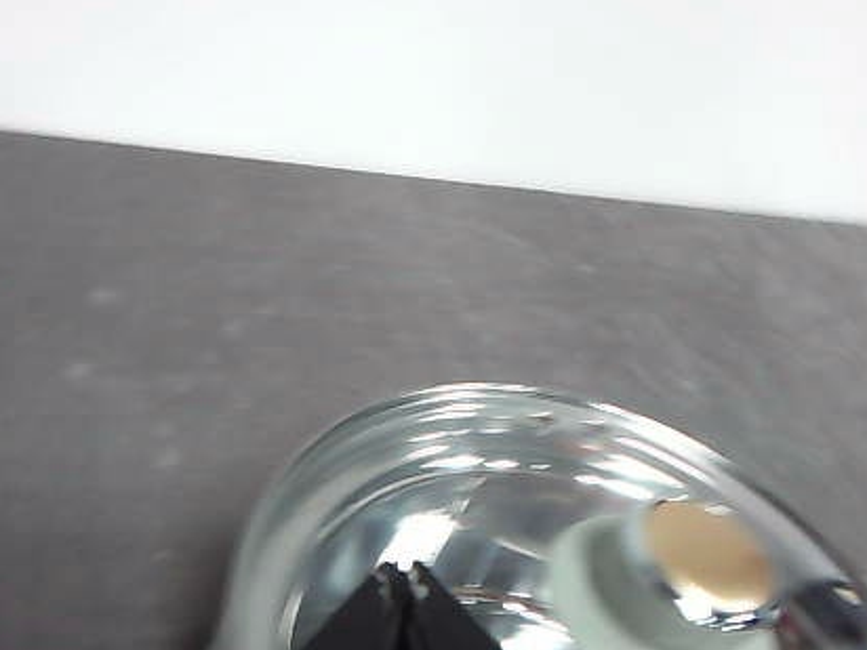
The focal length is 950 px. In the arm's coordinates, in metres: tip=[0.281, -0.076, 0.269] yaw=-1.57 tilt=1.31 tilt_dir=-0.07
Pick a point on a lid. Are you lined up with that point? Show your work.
Lid: pixel (510, 524)
Where the gripper would land if it went straight down: below the image
Error right in the image ≈ 0.087 m
Error up in the image ≈ 0.190 m
Image right, in the arm's axes = (cos(yaw), sin(yaw)) = (cos(-1.57), sin(-1.57)) = (0.001, -1.000)
Image up, in the arm's axes = (-sin(yaw), cos(yaw)) = (1.000, 0.001)
Move = error right · image right + error up · image up = 0.087 · (0.001, -1.000) + 0.190 · (1.000, 0.001) = (0.190, -0.087) m
Goal = tip + move = (0.281, -0.076) + (0.190, -0.087) = (0.471, -0.163) m
Length of the move = √(0.190² + (-0.087)²) = 0.209 m
Lined up (within 0.02 m)? 0.209 ≥ 0.02, so no
